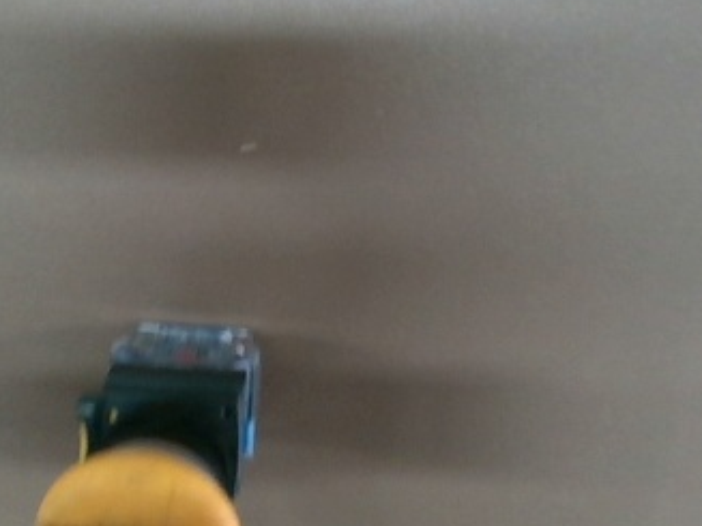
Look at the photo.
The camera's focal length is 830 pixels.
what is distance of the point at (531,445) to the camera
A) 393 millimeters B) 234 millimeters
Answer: B
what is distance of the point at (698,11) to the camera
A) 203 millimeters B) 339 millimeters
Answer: A
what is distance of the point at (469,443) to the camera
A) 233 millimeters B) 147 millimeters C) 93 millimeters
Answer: A
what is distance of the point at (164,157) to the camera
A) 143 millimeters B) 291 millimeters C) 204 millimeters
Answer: C
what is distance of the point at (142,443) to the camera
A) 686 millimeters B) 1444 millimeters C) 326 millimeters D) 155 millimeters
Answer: D
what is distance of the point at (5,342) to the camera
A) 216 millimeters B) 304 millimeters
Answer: A
